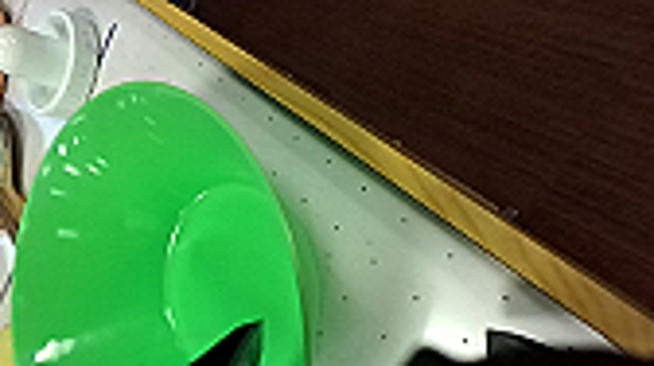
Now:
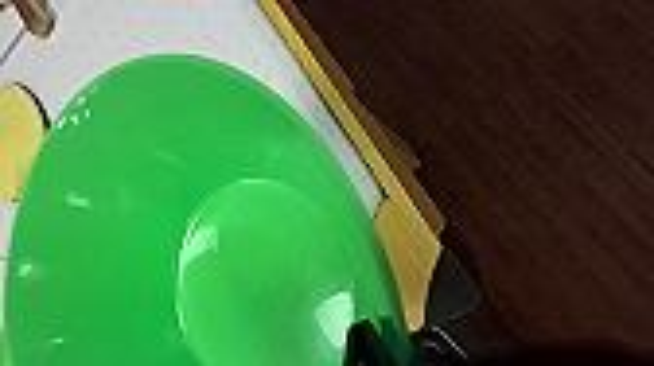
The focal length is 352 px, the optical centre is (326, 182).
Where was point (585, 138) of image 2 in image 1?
out of view
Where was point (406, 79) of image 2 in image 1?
[471, 146]
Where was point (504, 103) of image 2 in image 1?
[610, 133]
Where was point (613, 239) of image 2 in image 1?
out of view
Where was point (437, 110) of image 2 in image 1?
[525, 168]
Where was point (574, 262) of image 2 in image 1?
out of view
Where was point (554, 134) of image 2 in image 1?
out of view
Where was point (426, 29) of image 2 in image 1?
[472, 86]
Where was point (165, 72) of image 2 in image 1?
moved
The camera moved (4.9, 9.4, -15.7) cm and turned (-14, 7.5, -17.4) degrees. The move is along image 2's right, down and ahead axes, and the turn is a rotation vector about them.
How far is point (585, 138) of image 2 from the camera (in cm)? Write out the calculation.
In image 1: out of view, so can't triangulate
Depth by eye ≈ 86.6 cm
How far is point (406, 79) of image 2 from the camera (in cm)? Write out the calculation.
In image 1: (471, 146)
Lens distortion: small
With the camera's turn undone = (471, 146) rotated by (14, -7.5, 17.4) degrees = (442, 99)
Shift in x = 442 - 406 = 36 px
Pixels from centre = 442 - 326 = 116 px
Depth = (focal length · move right - pixels from centre · move ahead) / shift = (352 · 4.9 - 116 · (-15.7)) / 36 = (1724.8 - (-1821.2)) / 36 = 3546 / 36 = 98.5 cm
